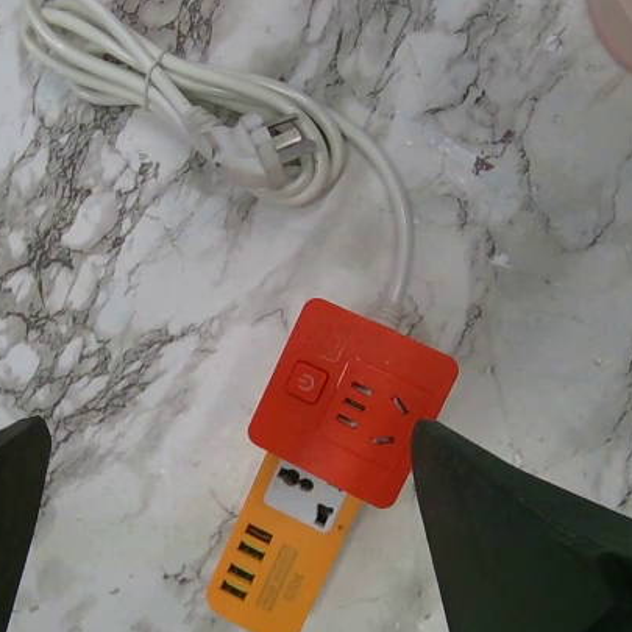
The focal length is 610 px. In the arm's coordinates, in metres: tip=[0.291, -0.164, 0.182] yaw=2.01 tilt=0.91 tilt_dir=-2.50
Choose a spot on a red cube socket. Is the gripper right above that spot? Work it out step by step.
Red cube socket: at (350, 390)
Spot straight below the gripper: (289, 409)
Error right in the image: about 0.022 m
Error up in the image: about 0.007 m
Image right, in the arm's axes = (cos(yaw), sin(yaw)) = (cos(2.01), sin(2.01)) = (-0.425, 0.905)
Image up, in the arm's axes = (-sin(yaw), cos(yaw)) = (-0.905, -0.425)
Move = error right * image right + error up * image up = 0.022 * (-0.425, 0.905) + 0.007 * (-0.905, -0.425) = (-0.016, 0.017) m
Target = tip + move = (0.291, -0.164) + (-0.016, 0.017) = (0.275, -0.147) m
Length of the move = sqrt((-0.016)^2 + 0.017^2) = 0.023 m
Lined up (within 0.02 m)? 0.023 >= 0.02, so no
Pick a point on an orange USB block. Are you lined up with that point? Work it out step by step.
Orange USB block: at (294, 520)
Spot straight below the gripper: (289, 409)
Error right in the image: about -0.010 m
Error up in the image: about -0.056 m
Image right, in the arm's axes = (cos(yaw), sin(yaw)) = (cos(2.01), sin(2.01)) = (-0.425, 0.905)
Image up, in the arm's axes = (-sin(yaw), cos(yaw)) = (-0.905, -0.425)
Move = error right * image right + error up * image up = -0.010 * (-0.425, 0.905) + (-0.056) * (-0.905, -0.425) = (0.055, 0.015) m
Target = tip + move = (0.291, -0.164) + (0.055, 0.015) = (0.346, -0.149) m
Length of the move = sqrt(0.055^2 + 0.015^2) = 0.057 m
Lined up (within 0.02 m)? 0.057 >= 0.02, so no
